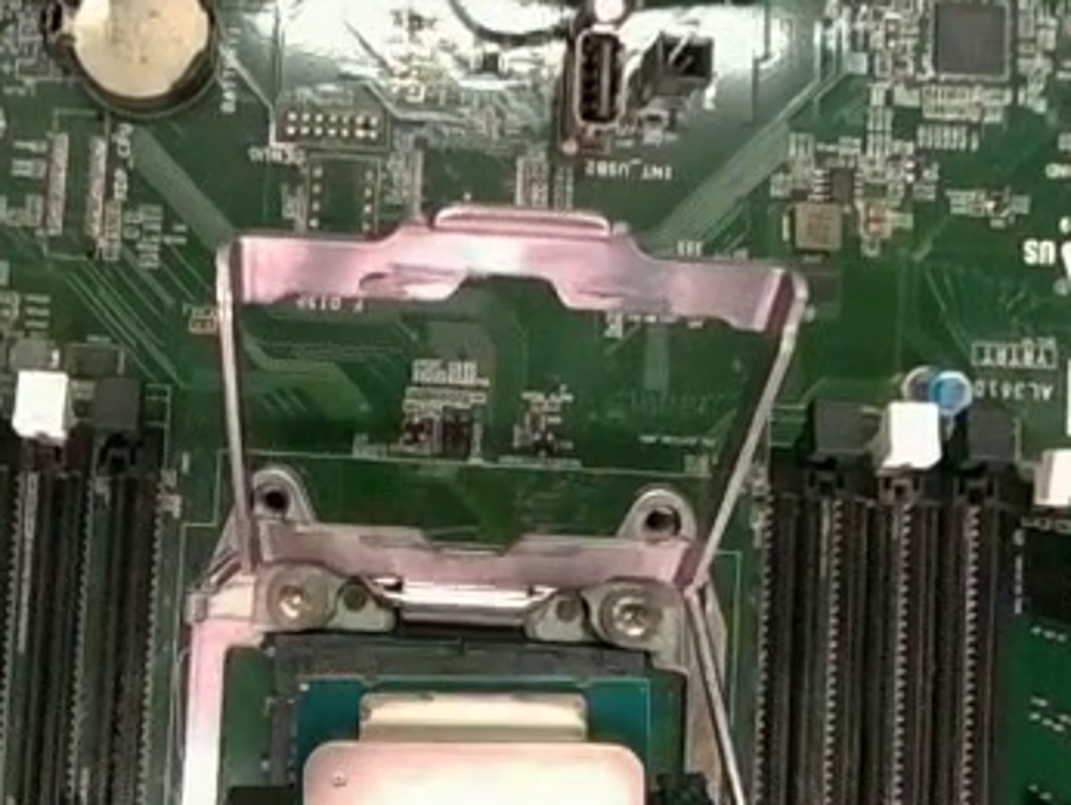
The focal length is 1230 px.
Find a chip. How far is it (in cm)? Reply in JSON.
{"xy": [970, 29], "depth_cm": 18.3}
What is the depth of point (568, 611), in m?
0.170
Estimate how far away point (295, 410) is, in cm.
17.7
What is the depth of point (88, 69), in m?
0.175
